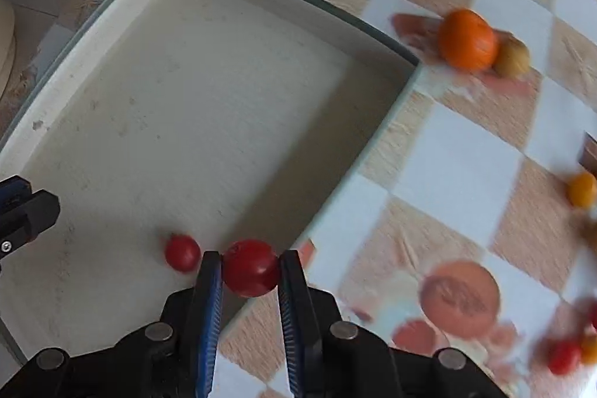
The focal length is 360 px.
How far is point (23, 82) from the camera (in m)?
0.279
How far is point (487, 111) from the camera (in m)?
0.179
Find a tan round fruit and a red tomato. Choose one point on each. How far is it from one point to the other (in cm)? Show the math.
Tan round fruit: at (512, 62), depth ≈ 16.3 cm
Red tomato: at (249, 265), depth ≈ 11.5 cm
Difference in the image plane ≈ 18.2 cm
Depth difference = 16.3 - 11.5 = 4.8 cm
Distance = sqrt(difference in the image plane^2 + depth difference^2) = sqrt(18.2^2 + 4.8^2) = 18.8 cm
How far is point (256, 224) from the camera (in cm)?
19.5
